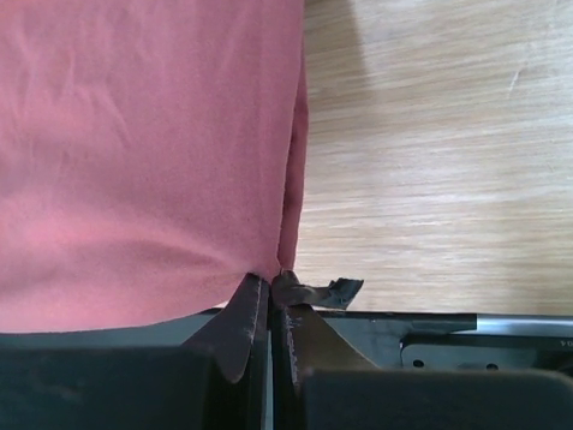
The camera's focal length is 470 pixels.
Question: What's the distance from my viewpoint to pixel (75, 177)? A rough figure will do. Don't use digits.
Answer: Twenty-three centimetres.

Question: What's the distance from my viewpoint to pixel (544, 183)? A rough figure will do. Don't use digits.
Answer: Twenty-two centimetres.

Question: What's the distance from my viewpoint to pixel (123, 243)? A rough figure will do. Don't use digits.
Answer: Twenty-one centimetres.

